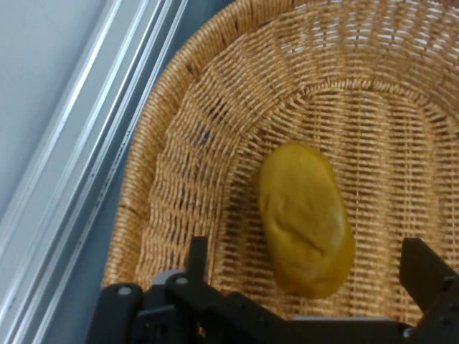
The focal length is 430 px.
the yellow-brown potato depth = 234mm.
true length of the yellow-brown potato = 88mm.
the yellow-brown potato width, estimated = 45mm.
